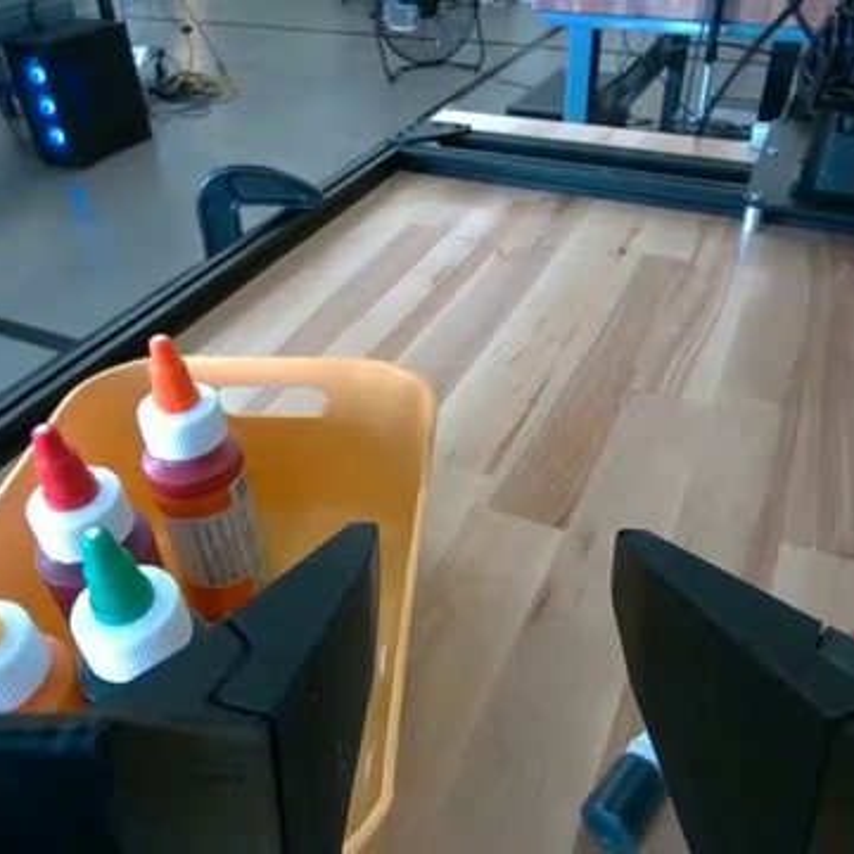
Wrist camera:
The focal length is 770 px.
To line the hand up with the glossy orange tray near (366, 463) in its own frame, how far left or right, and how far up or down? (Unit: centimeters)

4.4 to the left; 7.0 down

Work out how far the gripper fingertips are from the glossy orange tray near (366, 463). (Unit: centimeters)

23.0

